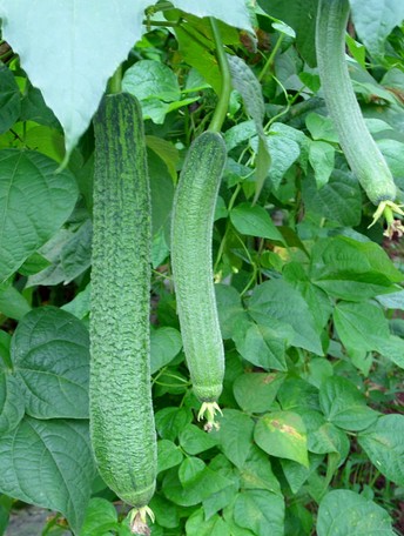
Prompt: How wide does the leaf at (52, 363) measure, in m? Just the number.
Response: 0.077

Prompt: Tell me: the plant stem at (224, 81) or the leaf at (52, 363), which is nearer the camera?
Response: plant stem

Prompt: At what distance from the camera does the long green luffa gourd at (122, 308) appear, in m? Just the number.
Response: 0.951

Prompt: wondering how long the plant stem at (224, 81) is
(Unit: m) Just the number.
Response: 0.098

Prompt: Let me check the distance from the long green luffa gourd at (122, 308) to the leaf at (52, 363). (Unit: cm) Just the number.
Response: 29.5

